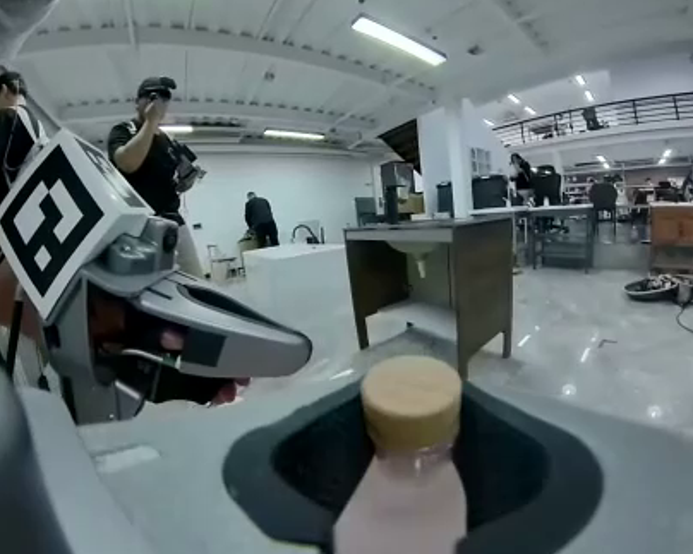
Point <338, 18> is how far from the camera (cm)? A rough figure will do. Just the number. 193
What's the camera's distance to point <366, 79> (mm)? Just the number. 2917
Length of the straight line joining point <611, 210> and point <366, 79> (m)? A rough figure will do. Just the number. 4.04
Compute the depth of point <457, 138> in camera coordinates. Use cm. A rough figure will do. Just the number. 328
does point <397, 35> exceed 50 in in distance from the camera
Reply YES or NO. YES
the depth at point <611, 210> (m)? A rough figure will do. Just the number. 2.41
